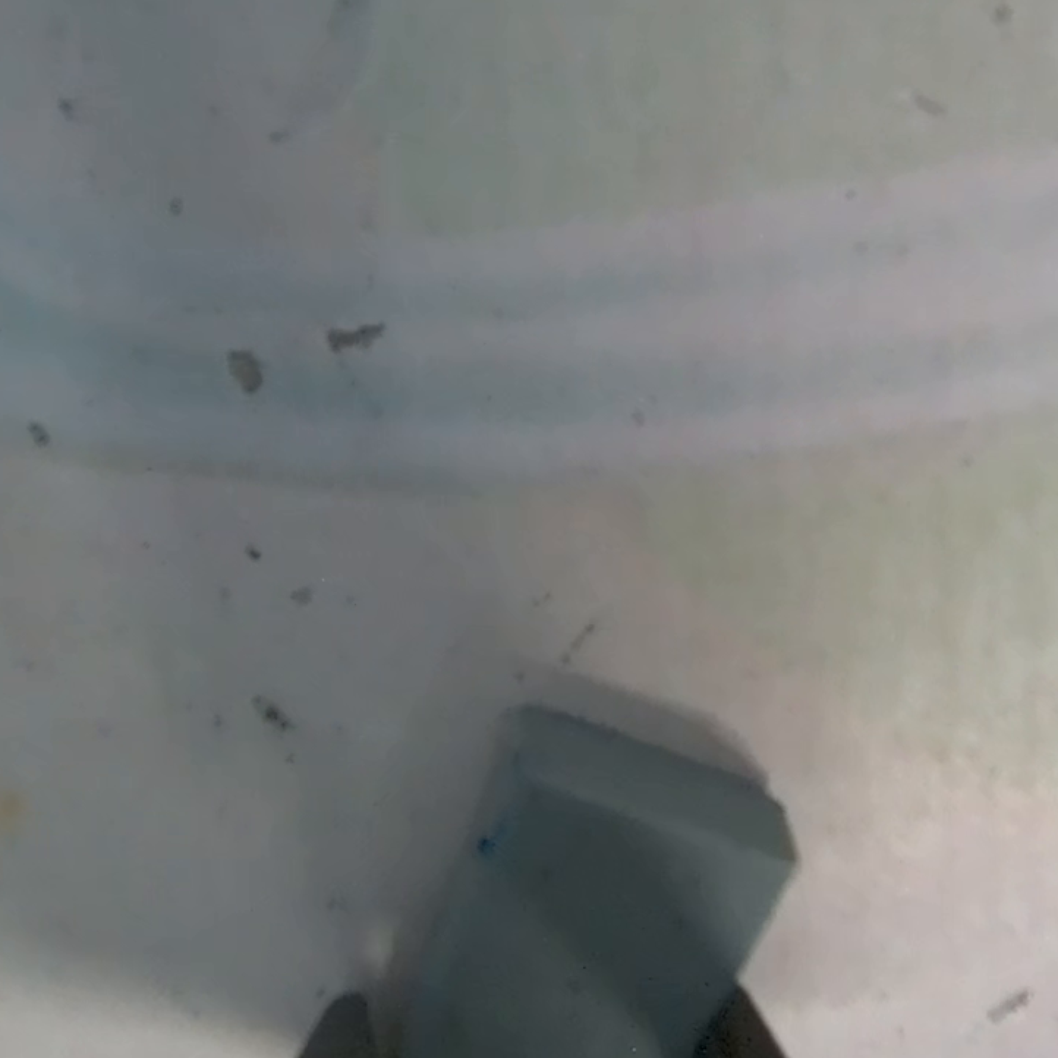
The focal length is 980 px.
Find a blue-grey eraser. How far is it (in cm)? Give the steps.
Pixel: (629, 857)
Edge pixels: (434, 924), (704, 1030)
Apparent size = sqrt((704 - 434)^2 + (1030 - 924)^2) = 290 px
Physical size ≈ 2.5 cm
Distance from the camera = focal length * physical size / apparent size = 980 * 2.5 / 290 = 8.4 cm
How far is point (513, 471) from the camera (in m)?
0.077
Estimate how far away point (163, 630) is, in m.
0.082
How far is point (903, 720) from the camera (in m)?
0.082
